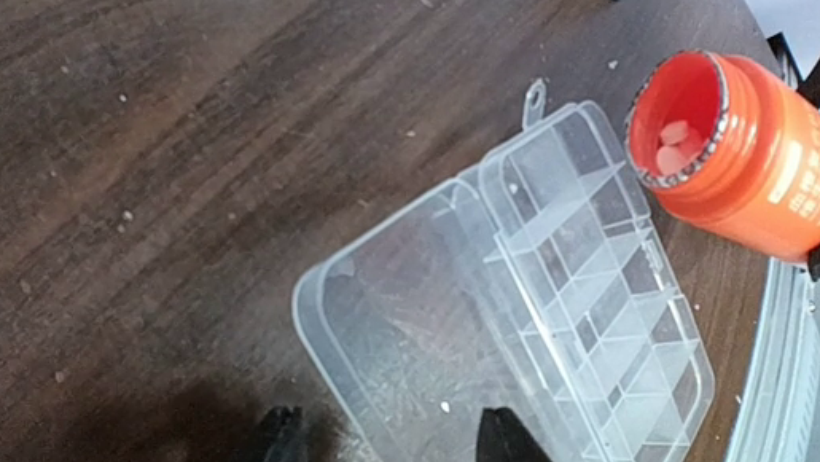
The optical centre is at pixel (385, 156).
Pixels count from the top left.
Input: In millimetres, what is the displacement from the camera's optical center to the orange bottle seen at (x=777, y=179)? Use the axes x right, y up, z backward.
Output: (109, -6, -122)
